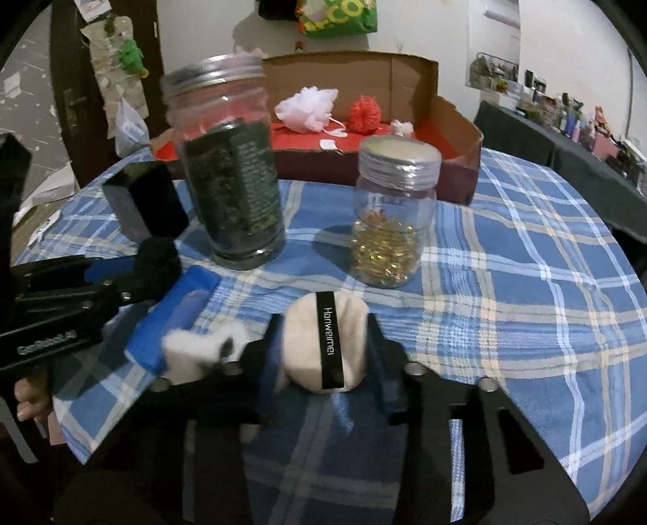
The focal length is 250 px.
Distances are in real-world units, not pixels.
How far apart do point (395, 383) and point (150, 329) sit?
0.125 meters

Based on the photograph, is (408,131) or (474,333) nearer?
(474,333)

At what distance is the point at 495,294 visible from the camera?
0.131 metres

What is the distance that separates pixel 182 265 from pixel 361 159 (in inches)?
5.61

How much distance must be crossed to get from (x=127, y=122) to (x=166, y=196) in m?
1.286

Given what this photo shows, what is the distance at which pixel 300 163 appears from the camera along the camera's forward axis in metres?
0.209

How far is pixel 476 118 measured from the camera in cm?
94.0

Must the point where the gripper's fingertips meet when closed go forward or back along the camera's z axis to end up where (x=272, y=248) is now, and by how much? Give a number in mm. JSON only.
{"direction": "forward", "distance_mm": 33}

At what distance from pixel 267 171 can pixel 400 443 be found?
0.151m

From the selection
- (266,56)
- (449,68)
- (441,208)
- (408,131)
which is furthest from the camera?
(266,56)

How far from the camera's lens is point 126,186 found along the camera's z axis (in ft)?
0.441

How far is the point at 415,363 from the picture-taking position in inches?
3.18

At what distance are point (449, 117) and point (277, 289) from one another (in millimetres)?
279

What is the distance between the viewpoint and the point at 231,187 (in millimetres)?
122

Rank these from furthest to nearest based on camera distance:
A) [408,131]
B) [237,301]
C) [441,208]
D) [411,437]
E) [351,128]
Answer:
[351,128]
[408,131]
[441,208]
[237,301]
[411,437]

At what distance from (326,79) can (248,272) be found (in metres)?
0.387

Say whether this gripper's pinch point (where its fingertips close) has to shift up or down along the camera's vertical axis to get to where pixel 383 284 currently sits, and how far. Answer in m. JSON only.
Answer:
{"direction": "up", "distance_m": 0.020}

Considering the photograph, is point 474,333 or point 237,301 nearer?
point 474,333

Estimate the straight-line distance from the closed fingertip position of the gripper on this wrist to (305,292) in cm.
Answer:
2.4

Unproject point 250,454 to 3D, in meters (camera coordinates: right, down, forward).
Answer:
(-0.031, 0.085, 0.080)

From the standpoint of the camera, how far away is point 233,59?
0.082 meters

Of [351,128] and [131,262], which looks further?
[351,128]

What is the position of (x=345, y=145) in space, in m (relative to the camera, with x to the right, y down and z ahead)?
(0.032, -0.151, 0.314)

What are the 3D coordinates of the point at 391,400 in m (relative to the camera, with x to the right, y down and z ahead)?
(0.023, 0.046, 0.069)

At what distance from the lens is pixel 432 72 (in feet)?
0.970

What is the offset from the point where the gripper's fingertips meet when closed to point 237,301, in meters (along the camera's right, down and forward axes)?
(-0.051, -0.011, 0.012)

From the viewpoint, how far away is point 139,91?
914 mm
